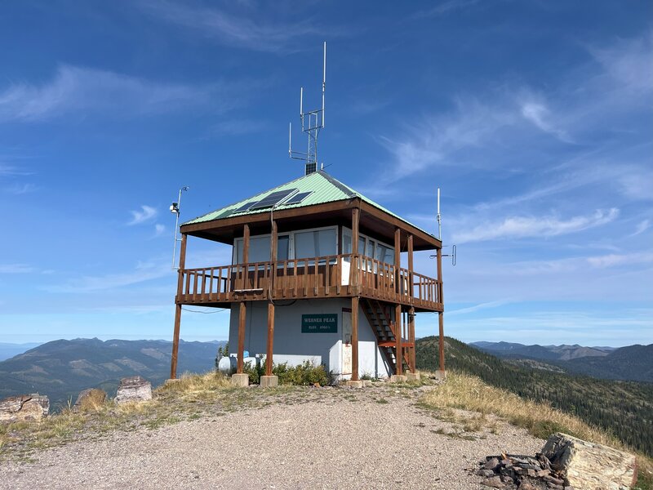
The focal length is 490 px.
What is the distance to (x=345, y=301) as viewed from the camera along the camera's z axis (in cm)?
1939

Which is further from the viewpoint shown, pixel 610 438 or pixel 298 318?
pixel 298 318

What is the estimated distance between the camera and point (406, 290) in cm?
2083

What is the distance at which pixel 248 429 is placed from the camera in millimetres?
10898

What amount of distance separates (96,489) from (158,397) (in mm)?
9843

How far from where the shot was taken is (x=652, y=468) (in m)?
10.4

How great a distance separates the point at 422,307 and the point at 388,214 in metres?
5.01

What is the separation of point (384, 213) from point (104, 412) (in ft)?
37.5

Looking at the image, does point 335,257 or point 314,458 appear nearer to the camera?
point 314,458

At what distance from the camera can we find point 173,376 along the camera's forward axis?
2116 cm

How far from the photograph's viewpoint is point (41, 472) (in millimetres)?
8266

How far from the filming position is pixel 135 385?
16031 millimetres

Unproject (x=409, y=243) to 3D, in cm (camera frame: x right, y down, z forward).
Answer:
(356, -5, 2127)

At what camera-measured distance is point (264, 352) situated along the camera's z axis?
68.3 ft

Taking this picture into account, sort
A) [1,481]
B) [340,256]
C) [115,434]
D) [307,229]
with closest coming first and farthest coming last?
[1,481]
[115,434]
[340,256]
[307,229]

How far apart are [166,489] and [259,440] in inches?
115

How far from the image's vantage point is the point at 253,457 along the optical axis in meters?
8.77

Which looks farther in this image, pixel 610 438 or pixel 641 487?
pixel 610 438

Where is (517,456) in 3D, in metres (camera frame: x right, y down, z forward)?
(3.24, 3.58, 8.37)

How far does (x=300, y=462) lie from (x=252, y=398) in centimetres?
673

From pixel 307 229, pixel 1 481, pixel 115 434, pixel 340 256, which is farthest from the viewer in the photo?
pixel 307 229

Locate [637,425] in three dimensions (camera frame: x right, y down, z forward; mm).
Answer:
(49914, 28980, 79250)

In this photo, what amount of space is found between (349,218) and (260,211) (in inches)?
139
